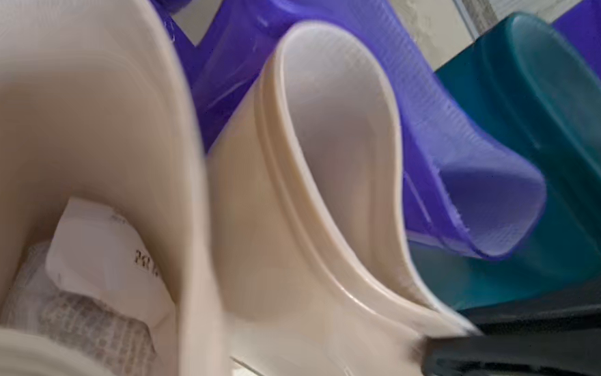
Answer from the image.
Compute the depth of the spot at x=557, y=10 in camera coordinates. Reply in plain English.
It's 71.5 cm away.
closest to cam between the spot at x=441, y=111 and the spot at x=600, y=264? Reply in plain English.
Looks like the spot at x=441, y=111.
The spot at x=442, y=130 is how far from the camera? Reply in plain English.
It's roughly 21.0 cm from the lens.
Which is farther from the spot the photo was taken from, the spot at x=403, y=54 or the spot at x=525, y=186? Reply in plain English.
Probably the spot at x=525, y=186.
